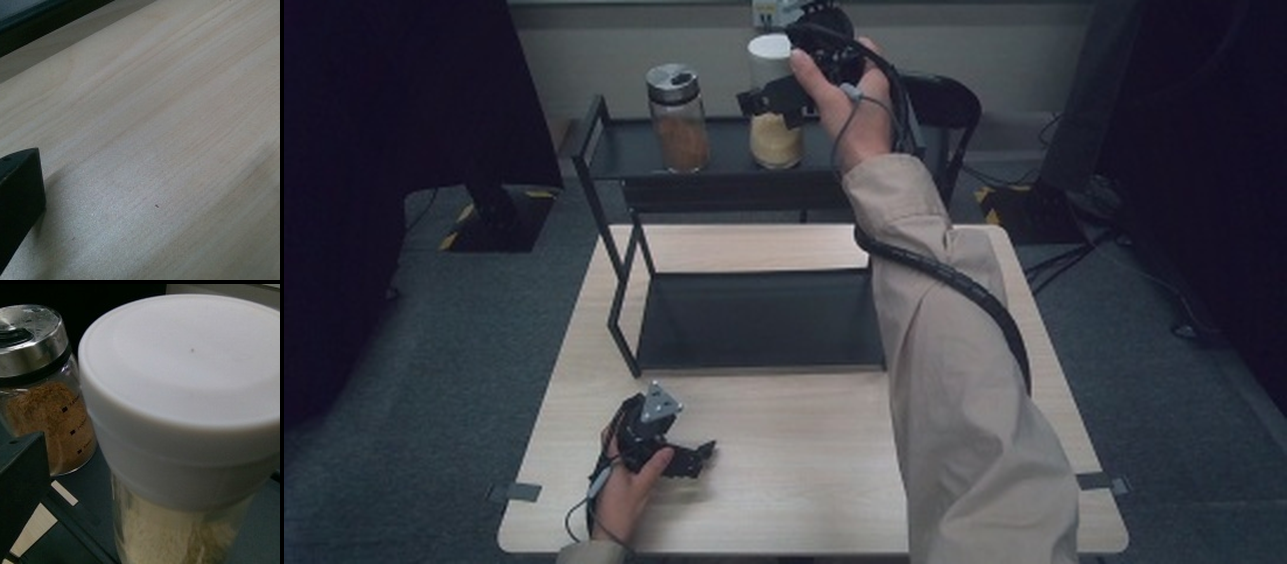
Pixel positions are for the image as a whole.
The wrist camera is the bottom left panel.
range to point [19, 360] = 14 centimeters.
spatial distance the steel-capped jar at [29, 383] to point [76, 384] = 3 centimeters.
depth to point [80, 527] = 17 centimeters.
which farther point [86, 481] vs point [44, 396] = Point [86, 481].
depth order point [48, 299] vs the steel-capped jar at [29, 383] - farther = Point [48, 299].
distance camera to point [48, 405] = 16 centimeters.
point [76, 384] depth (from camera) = 17 centimeters.
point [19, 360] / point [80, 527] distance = 11 centimeters.
